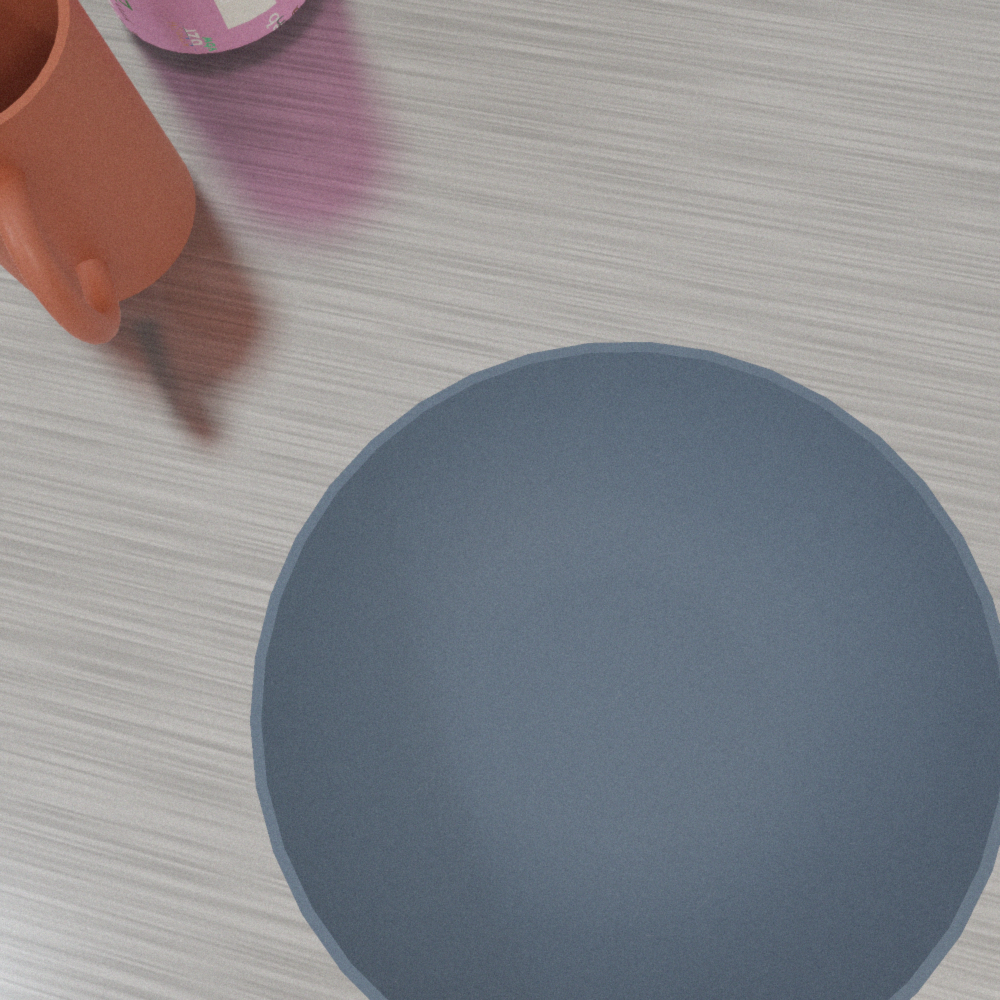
Check whether the distance from the camera to the bowl at (x=630, y=695) exceeds 240mm.
a. No
b. Yes
b
Distance of the mug at (x=82, y=171) from the lens?
a. 1168mm
b. 768mm
c. 506mm
d. 333mm
d
What depth would a depth sensor at the camera report for the spot at pixel (x=49, y=206)?
a. 616mm
b. 335mm
b
Tell me the distance from the camera to the spot at pixel (x=603, y=635).
a. 489mm
b. 696mm
c. 343mm
c
